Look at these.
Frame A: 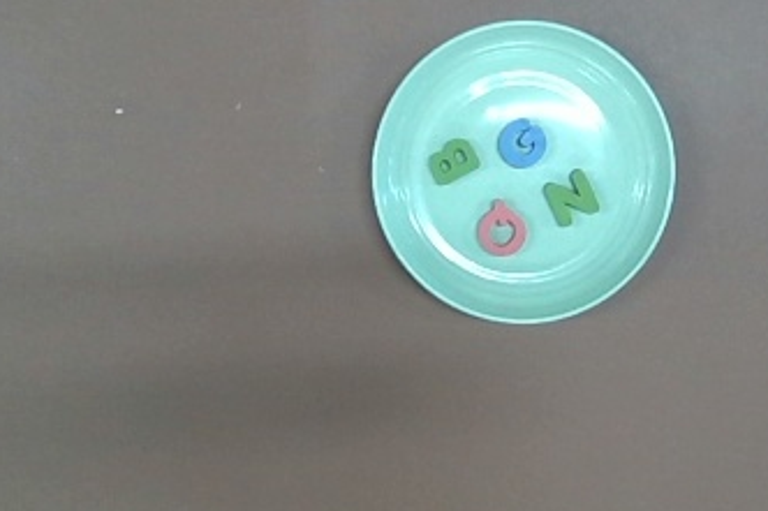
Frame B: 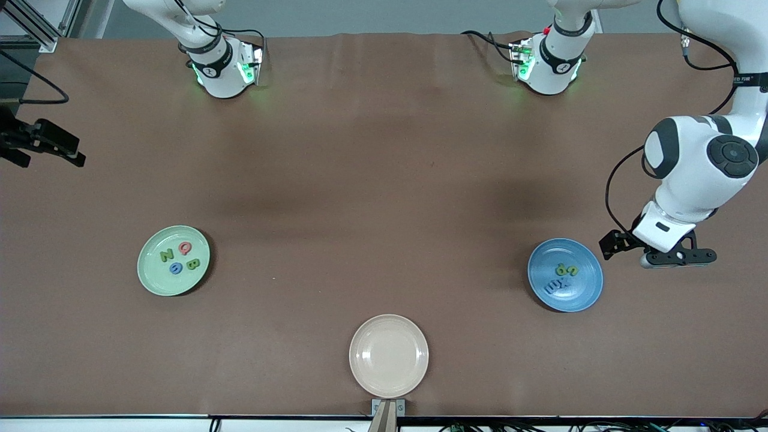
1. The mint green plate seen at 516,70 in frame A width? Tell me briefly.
My estimate is 19.8 centimetres.
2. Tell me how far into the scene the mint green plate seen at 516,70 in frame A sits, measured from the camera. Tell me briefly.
I'd estimate 59.6 centimetres.
